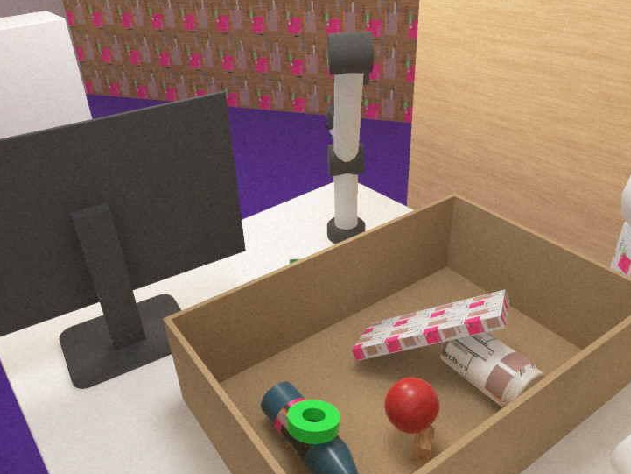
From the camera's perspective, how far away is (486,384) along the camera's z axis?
0.815 m

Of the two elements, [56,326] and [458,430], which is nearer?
[458,430]

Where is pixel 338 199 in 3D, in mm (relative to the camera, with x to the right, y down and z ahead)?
(49, -82, 1194)

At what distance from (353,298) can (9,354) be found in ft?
2.073

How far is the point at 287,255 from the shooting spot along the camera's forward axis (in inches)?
47.67

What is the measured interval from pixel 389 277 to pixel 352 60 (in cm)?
40.0

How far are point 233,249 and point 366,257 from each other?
252mm

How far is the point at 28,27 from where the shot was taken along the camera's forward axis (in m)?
1.544

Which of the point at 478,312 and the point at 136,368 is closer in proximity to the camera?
the point at 478,312

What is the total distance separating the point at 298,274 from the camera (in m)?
0.895

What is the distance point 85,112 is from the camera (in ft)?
5.697

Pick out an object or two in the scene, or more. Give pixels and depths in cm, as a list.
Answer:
- block (423,446): 74.2 cm
- jar (491,366): 81.2 cm
- monitor (94,229): 83.9 cm

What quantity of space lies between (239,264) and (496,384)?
600 mm

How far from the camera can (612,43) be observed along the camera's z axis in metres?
1.118

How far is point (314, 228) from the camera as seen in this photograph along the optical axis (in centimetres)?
130.3

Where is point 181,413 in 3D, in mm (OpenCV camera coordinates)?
(-211, 276, 852)

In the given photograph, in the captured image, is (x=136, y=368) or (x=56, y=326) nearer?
(x=136, y=368)

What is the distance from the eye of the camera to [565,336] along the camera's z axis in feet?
3.114
